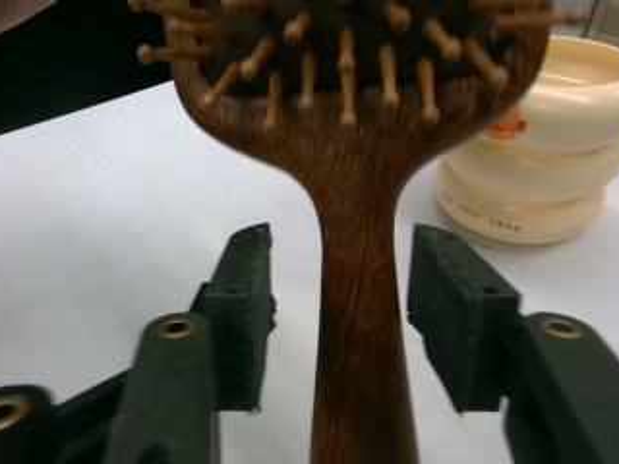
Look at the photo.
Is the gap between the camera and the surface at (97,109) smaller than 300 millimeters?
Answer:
Nope
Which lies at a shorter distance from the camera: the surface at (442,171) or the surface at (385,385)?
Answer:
The surface at (385,385)
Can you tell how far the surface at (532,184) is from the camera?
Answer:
228 millimeters
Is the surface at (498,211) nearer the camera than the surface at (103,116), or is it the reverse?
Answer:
The surface at (498,211)
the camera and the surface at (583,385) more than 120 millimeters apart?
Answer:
Nope
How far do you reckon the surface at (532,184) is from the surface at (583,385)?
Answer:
198 millimeters
